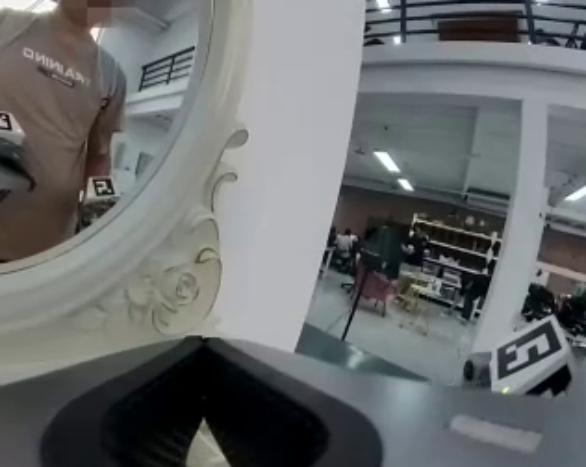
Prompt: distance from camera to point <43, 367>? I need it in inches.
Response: The camera is 8.1 in from point <43, 367>.

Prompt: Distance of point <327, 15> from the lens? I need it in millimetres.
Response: About 577 mm from the camera.

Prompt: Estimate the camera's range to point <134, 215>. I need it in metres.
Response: Approximately 0.261 m.

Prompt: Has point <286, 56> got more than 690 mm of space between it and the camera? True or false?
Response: False.

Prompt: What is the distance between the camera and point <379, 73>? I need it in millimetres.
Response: About 2629 mm from the camera.

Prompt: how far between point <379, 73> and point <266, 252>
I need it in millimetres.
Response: Looks like 2795 mm.

